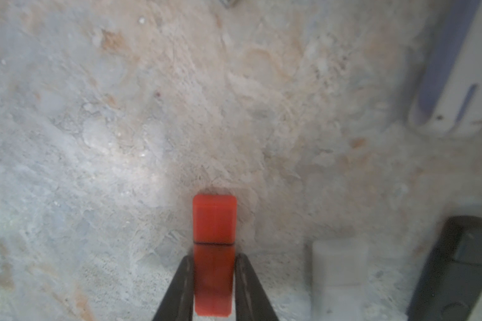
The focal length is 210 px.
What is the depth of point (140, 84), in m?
0.078
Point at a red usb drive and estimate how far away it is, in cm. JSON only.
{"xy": [214, 277], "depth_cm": 8.6}
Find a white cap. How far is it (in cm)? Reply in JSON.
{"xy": [339, 272], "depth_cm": 9.5}
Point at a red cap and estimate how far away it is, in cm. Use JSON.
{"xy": [214, 217], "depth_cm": 8.2}
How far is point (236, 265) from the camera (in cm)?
8.5
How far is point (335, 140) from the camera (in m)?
0.080
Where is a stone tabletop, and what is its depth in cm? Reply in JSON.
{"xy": [68, 113], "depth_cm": 8.2}
